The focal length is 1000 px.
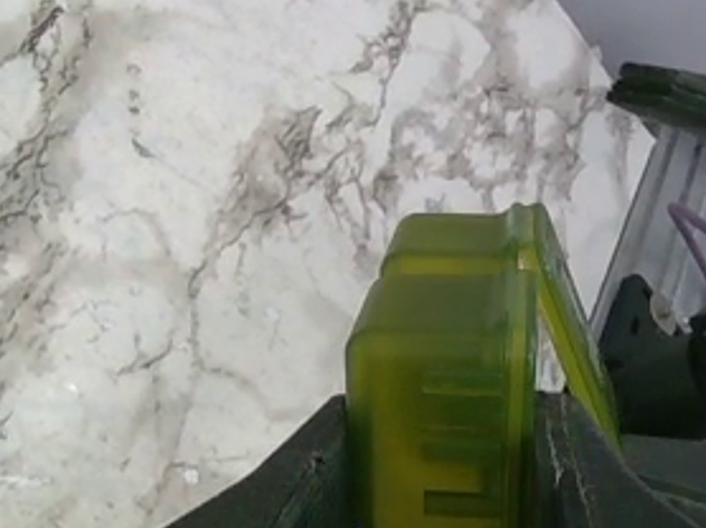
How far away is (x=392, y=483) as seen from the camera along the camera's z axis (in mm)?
127

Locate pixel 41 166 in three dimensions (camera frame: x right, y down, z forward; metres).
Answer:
(-0.110, -0.035, 0.377)

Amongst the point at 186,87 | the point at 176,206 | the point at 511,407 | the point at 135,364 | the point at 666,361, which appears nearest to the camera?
the point at 511,407

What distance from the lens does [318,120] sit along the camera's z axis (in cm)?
49.0

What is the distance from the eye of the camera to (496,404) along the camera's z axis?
0.398 ft

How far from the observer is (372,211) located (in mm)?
493

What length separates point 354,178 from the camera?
493mm

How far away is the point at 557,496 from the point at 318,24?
44.2 centimetres

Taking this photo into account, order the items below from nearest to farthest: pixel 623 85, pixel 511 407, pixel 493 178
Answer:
pixel 511 407, pixel 623 85, pixel 493 178

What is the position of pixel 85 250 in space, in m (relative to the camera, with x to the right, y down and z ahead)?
(-0.095, -0.005, 0.377)

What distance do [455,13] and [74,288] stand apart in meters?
0.33

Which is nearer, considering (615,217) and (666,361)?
(666,361)

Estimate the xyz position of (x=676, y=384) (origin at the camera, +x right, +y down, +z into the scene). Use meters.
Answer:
(0.179, 0.067, 0.531)

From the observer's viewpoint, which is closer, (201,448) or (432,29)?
(201,448)

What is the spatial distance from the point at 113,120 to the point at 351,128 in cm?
13.6

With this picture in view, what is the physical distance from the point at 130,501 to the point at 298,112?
0.21m

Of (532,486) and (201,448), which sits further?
(201,448)

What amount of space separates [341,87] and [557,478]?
422mm

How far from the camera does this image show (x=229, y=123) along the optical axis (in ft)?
1.47

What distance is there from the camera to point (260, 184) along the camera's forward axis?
0.45m

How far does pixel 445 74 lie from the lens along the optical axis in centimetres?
58.2

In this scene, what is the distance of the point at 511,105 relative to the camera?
0.62 meters

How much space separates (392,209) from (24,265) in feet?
0.65
